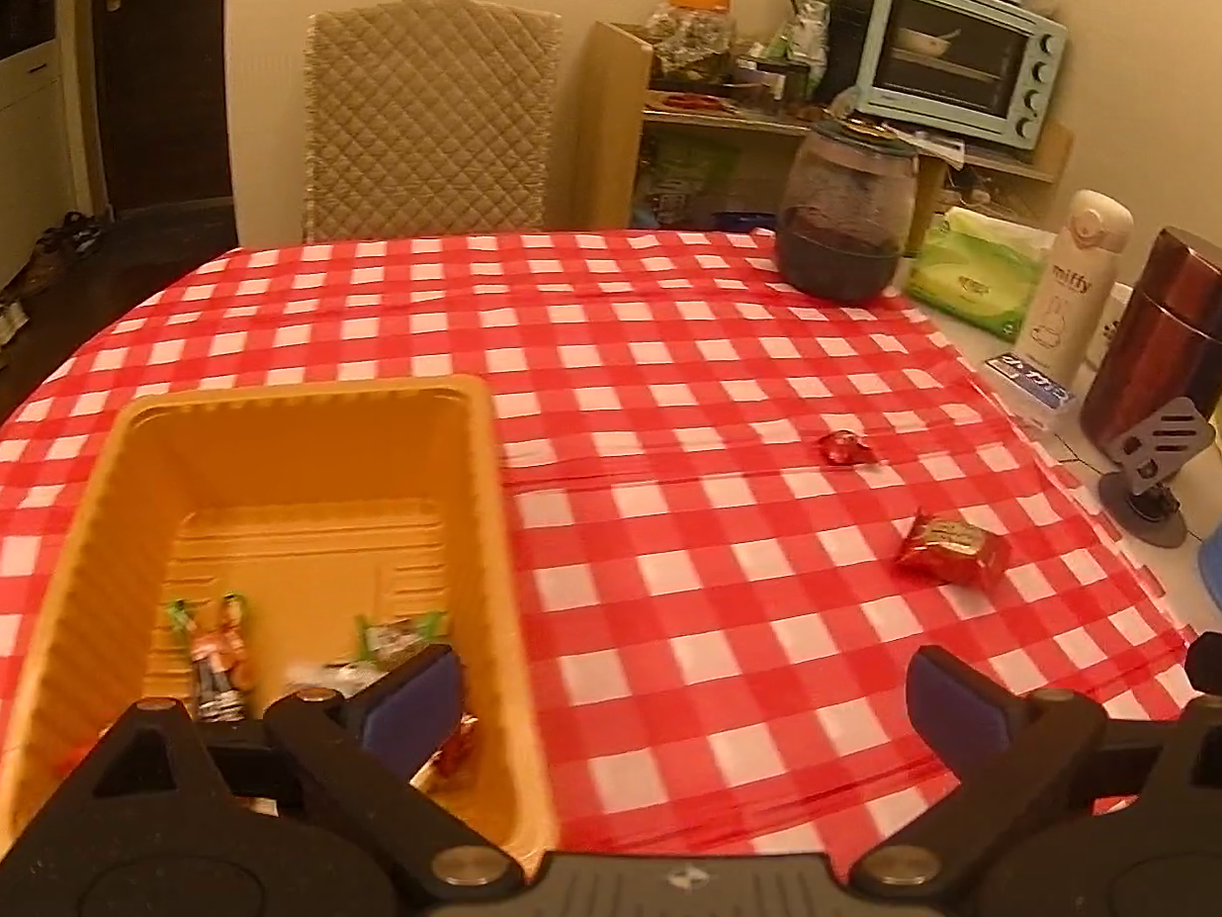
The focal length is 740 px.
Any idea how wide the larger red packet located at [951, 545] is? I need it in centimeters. About 3.8 centimeters
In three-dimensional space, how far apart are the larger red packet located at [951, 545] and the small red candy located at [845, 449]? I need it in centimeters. About 10.9 centimeters
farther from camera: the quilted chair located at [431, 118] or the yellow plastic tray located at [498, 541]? The quilted chair
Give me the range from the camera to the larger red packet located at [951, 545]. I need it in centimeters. About 40.6 centimeters
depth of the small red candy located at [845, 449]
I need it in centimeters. About 48.6 centimeters
